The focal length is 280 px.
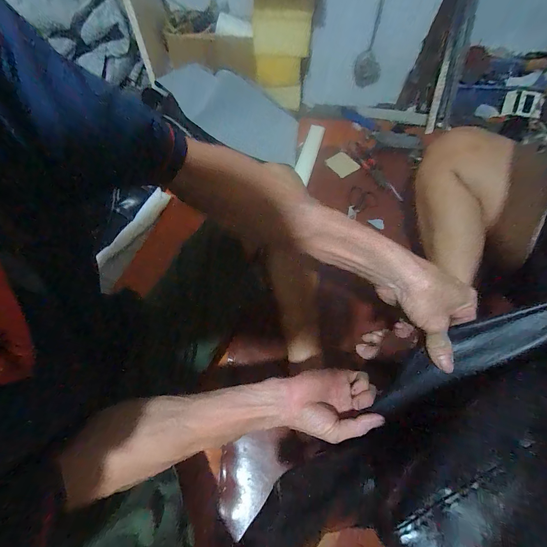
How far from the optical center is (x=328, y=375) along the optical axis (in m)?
0.36

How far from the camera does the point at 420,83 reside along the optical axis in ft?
2.93

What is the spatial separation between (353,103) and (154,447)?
1.13 m

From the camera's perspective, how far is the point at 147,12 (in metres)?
0.93

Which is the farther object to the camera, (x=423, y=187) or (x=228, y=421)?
(x=423, y=187)

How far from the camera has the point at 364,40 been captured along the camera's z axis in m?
0.85

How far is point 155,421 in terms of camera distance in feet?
0.98

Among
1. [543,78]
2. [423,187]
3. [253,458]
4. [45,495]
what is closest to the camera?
[45,495]

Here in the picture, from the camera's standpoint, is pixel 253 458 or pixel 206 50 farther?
pixel 206 50

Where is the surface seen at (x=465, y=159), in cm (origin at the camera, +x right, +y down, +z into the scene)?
(34.8, -20.4, 52.6)

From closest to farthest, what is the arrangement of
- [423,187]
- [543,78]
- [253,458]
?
[253,458] → [423,187] → [543,78]

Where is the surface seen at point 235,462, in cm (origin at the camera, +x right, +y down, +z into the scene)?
(-7.1, 35.8, 51.1)

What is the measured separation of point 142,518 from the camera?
33.7cm

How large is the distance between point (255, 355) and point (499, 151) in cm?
58.2

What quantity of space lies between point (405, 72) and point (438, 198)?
0.53 meters

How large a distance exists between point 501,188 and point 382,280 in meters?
0.42

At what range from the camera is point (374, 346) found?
60.5 cm

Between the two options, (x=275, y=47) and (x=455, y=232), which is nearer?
(x=455, y=232)

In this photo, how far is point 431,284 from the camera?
0.27 m

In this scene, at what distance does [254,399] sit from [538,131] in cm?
122.4

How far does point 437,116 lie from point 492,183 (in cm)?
55.9

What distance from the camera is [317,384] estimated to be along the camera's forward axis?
13.81 inches

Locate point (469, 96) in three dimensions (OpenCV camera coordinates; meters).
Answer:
(0.644, -0.577, 0.966)
